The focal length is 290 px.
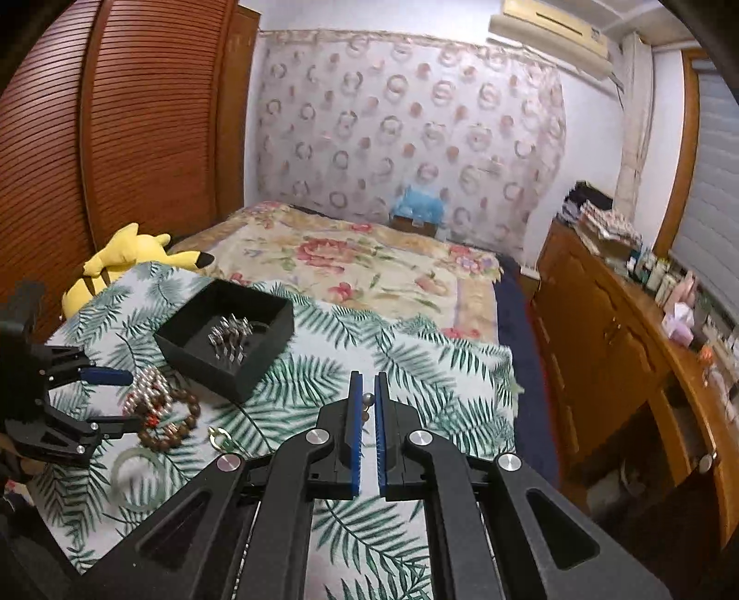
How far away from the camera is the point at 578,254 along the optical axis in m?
1.313

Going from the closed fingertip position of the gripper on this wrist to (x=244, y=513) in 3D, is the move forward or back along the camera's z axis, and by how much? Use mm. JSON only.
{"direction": "back", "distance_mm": 72}

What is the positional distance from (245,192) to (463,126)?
1.866 meters

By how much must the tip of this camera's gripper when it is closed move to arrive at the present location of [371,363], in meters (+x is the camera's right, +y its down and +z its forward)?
(0.003, 0.028, 0.217)

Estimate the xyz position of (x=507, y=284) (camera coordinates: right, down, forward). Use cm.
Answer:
(63.1, -12.3, 118.1)

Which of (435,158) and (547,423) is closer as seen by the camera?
(547,423)

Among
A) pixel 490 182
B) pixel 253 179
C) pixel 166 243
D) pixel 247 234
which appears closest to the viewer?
pixel 166 243

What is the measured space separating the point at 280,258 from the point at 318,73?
1.594m

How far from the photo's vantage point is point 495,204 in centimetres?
177.8

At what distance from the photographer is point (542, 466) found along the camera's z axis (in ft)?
1.689

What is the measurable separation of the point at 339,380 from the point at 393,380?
63 millimetres

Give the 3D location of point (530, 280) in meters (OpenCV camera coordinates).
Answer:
(1.202, -0.232, 1.852)

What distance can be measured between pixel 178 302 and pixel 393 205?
1877mm

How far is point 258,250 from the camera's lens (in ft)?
3.730

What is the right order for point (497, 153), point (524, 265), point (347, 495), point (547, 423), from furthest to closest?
point (524, 265) > point (497, 153) > point (547, 423) > point (347, 495)

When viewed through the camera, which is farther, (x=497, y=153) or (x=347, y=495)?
(x=497, y=153)

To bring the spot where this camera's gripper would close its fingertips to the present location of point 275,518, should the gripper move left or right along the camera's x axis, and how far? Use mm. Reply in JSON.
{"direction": "left", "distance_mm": 21}

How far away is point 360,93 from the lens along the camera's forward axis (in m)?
1.579

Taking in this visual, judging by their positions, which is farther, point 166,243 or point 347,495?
point 166,243

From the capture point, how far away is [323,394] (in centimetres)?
30.2

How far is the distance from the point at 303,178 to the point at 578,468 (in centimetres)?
256.1

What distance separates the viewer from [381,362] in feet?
1.148

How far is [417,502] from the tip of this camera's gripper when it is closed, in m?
0.169

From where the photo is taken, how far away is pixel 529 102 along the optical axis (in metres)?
1.296

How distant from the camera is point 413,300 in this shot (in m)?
0.980

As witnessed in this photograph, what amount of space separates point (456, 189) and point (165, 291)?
75.73 inches

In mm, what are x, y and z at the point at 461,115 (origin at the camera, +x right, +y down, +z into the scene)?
(634, -1334, 1518)
